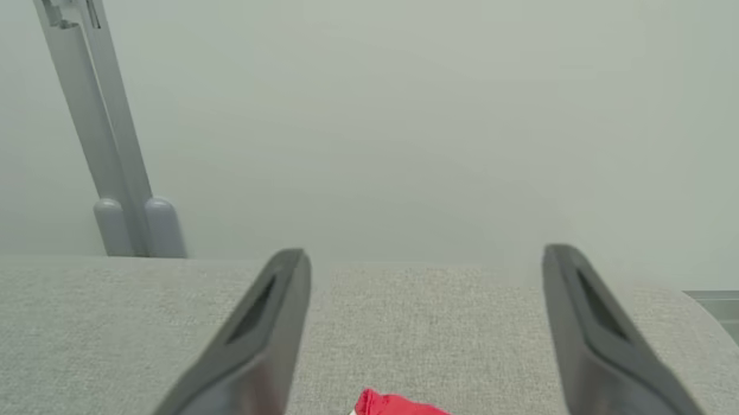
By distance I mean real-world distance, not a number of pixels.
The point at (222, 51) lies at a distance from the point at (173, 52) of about 5.8 cm.
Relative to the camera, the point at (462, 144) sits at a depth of 75.8 cm.
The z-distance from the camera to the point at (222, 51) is 70.3 cm.
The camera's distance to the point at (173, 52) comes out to 70.7 cm.
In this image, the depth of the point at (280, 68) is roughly 71.2 cm.
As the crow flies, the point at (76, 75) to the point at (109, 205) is 18.2 cm.
